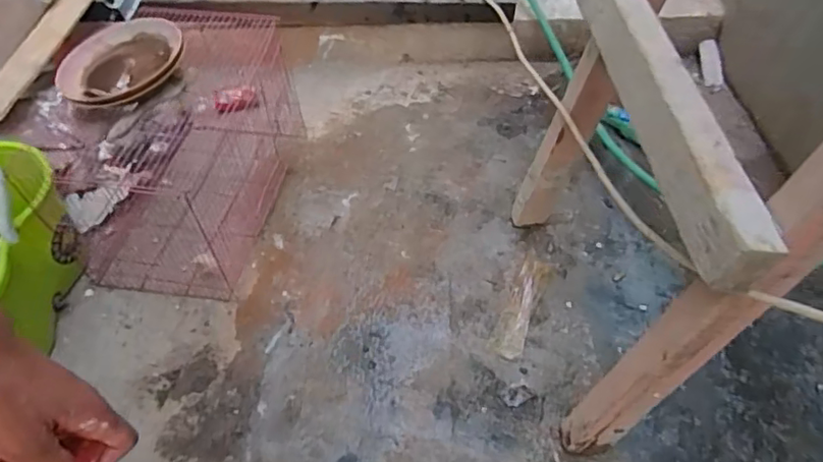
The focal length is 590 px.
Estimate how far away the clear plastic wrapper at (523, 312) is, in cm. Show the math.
Edges: (539, 259), (503, 358)
Actual size ≈ 19.7 cm
Size in the image = √((539 − 503)² + (358 − 259)²) = 105 px
Distance from the camera = focal length × actual size ÷ size in the image = 590 × 19.7 ÷ 105 = 110.7 cm
